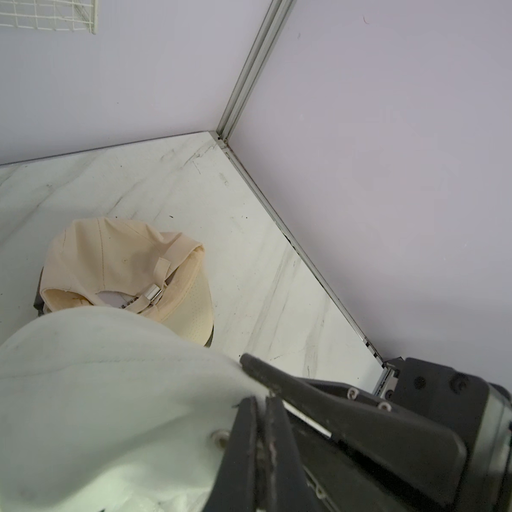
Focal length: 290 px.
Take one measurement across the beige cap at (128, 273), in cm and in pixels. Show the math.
Real size ≈ 20.3 cm
Endpoints: (47, 255), (209, 291)
Size in pixels = √((209 - 47)² + (291 - 255)²) = 166 px
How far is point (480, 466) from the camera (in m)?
0.102
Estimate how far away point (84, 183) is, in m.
0.521
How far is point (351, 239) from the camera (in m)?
0.690
